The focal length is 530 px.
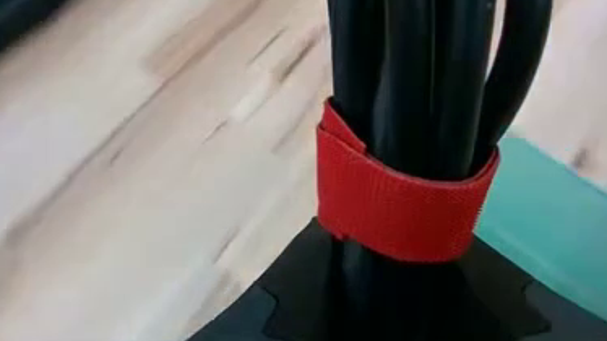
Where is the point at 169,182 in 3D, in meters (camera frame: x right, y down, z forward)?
(-0.067, 0.006, 0.268)

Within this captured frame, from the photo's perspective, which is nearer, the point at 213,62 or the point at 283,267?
the point at 283,267

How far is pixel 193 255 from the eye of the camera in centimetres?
25.1

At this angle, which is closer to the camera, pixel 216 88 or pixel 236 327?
pixel 236 327

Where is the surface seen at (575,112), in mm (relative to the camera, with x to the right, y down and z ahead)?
(140, -30, 264)

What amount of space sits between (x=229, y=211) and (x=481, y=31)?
0.679 feet

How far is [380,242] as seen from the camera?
0.242ft

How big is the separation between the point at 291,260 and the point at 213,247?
17.4 centimetres

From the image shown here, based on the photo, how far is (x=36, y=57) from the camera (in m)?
0.31

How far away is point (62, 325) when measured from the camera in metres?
0.24

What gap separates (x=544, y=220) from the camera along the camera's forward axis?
242 millimetres

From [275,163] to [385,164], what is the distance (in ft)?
0.65

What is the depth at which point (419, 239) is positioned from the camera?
0.237 feet

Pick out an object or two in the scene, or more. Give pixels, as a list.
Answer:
- red tie (357, 218)

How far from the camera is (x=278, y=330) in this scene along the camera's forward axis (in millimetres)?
63

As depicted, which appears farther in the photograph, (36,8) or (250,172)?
(36,8)

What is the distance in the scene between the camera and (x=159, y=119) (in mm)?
285

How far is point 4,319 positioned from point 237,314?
0.23m
